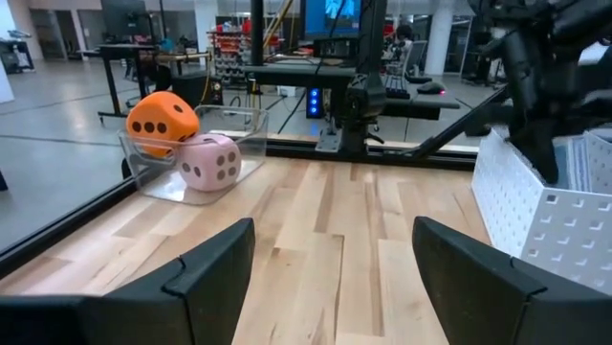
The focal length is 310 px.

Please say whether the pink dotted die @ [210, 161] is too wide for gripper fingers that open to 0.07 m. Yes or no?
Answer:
Yes.
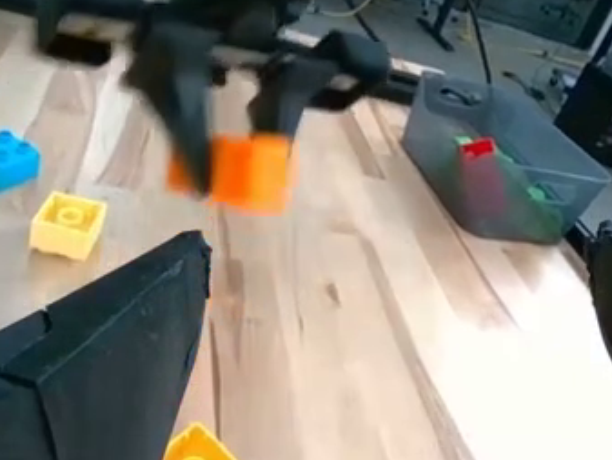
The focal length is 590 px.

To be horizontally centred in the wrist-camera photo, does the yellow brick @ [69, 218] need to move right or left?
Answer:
Right.
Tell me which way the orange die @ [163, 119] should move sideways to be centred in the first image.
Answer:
Right.
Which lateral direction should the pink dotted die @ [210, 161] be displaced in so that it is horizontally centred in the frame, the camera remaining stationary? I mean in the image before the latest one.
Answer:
Right.
